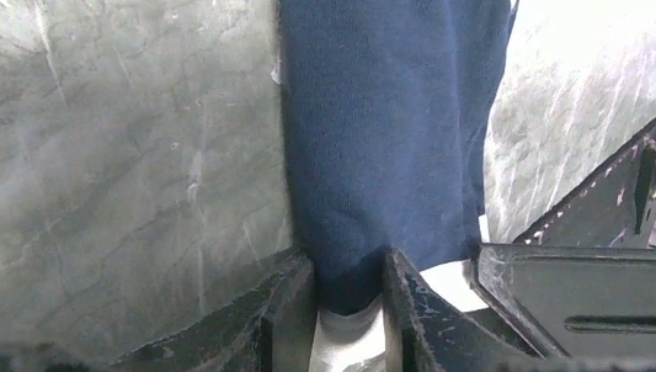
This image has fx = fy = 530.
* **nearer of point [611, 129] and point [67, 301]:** point [67, 301]
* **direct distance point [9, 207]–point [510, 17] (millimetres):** 155
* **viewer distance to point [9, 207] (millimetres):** 97
